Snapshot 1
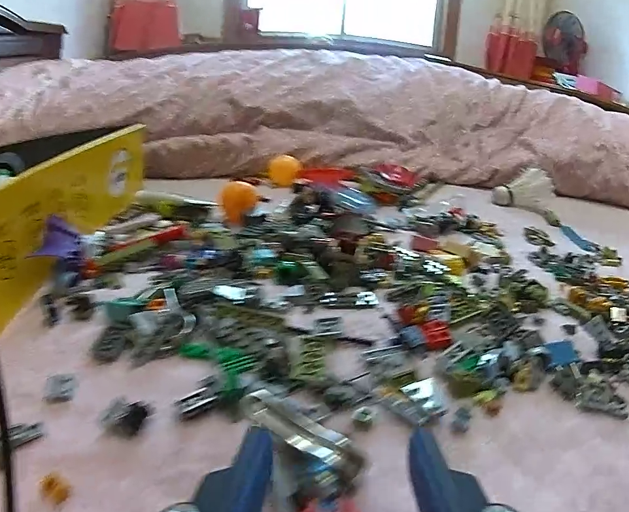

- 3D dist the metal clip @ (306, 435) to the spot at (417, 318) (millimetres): 107
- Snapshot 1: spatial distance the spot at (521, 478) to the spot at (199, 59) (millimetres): 839
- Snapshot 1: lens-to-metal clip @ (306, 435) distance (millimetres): 128
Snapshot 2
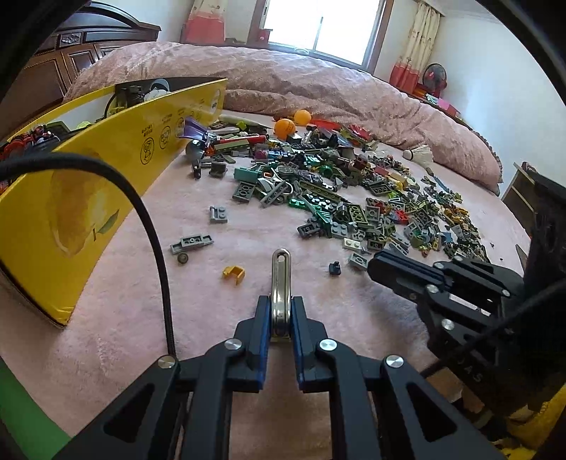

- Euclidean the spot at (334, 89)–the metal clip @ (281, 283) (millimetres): 591
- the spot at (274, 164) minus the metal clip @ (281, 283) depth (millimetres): 133
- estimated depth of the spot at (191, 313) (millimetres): 113
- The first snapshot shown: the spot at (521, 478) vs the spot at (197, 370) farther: spot at (197, 370)
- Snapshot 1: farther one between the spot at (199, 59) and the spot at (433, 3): spot at (433, 3)
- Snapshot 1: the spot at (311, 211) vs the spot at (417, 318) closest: spot at (417, 318)
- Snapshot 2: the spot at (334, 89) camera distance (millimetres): 472
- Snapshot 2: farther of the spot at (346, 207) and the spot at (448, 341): spot at (346, 207)
